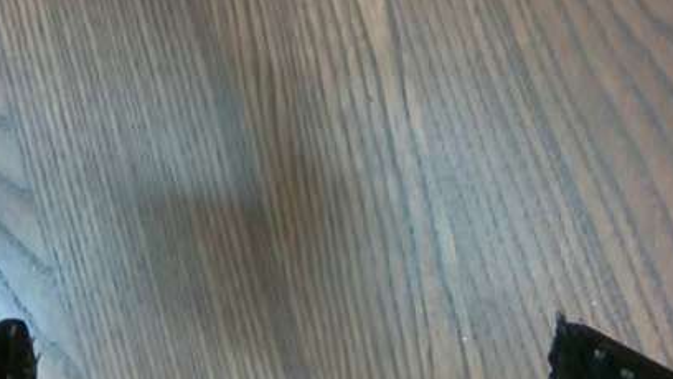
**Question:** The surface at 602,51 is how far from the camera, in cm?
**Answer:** 23.8 cm.

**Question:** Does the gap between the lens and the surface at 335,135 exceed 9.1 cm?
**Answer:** Yes.

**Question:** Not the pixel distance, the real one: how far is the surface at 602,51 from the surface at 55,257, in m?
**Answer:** 0.250 m.

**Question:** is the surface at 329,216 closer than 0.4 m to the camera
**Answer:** Yes.

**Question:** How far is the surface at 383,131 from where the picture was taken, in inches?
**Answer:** 9.0 in.

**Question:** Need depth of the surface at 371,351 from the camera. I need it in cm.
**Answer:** 23.7 cm.

